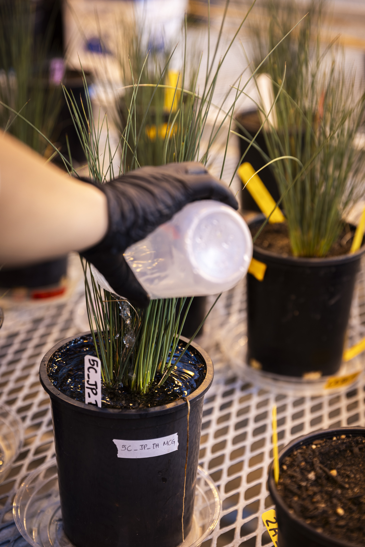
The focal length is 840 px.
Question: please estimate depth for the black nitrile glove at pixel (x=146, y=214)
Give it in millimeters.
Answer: Somewhere near 655 millimeters.

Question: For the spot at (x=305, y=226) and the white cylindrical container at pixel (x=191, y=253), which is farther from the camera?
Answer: The spot at (x=305, y=226) is farther.

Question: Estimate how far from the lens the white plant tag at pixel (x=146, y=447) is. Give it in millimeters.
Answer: 772 millimeters from the camera.

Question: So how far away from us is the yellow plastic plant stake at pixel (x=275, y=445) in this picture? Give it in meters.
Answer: Approximately 0.755 meters.

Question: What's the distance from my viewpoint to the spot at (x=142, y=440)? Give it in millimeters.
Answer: Around 771 millimeters.

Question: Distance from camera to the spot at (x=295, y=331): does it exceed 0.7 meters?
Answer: Yes.

